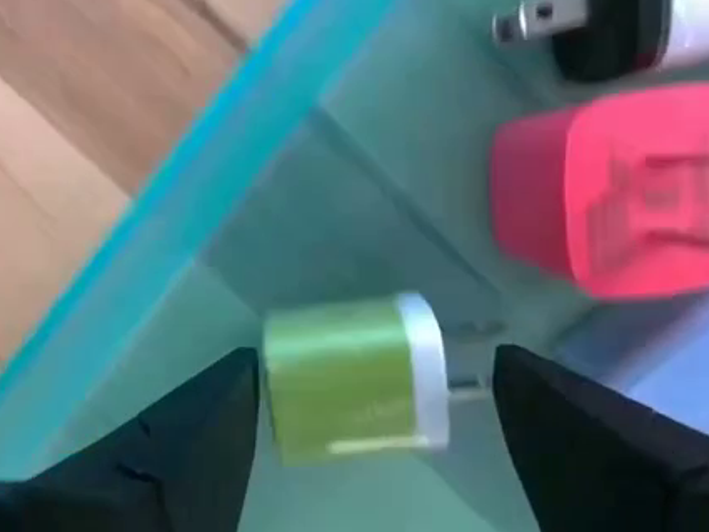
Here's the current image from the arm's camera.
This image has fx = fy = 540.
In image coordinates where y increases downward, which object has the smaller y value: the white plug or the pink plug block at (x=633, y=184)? The white plug.
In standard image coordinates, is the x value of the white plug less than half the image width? No.
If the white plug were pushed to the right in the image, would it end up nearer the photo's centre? No.
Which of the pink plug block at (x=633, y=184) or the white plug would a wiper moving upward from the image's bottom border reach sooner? The pink plug block.
